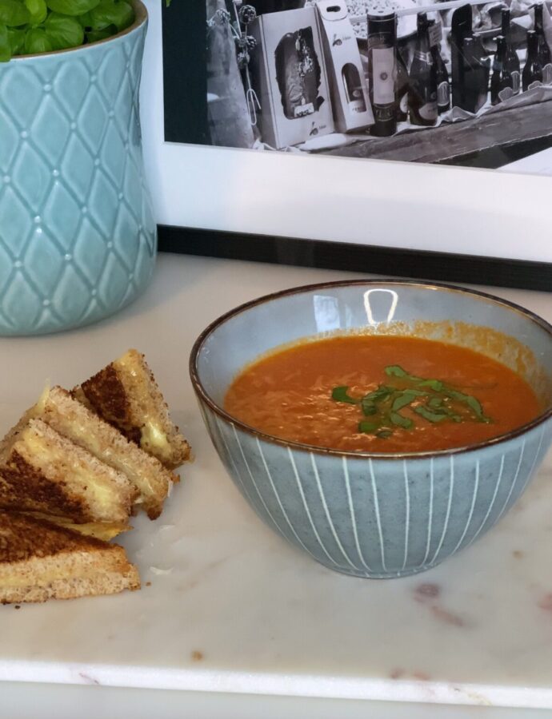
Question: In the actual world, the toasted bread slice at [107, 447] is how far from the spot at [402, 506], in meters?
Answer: 0.143 meters

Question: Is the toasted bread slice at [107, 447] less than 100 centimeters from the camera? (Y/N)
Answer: Y

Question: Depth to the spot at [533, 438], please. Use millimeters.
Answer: 557 millimeters

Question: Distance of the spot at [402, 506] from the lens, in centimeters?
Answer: 55.4 centimeters

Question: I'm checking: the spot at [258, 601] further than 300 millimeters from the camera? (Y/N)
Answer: Y

